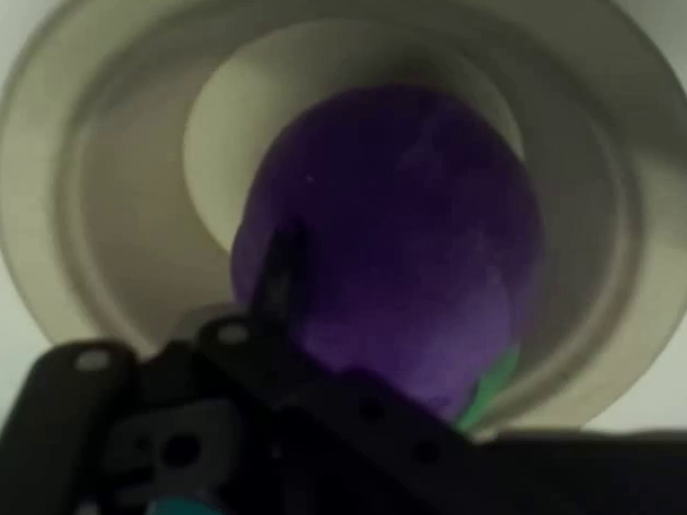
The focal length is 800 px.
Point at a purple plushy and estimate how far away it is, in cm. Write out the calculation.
Position in the image: (401, 195)
Edge pixels: (257, 171), (530, 295)
Span in pixels = sqrt((530 - 257)^2 + (295 - 171)^2) = 300 px
Physical span: about 6.2 cm
Distance from the camera = focal length * physical span / span in pixels = 800 * 6.2 / 300 = 16.5 cm
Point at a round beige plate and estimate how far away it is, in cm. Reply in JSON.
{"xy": [33, 175], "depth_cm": 18.3}
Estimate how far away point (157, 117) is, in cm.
19.6
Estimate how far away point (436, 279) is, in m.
0.15
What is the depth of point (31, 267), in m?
0.19
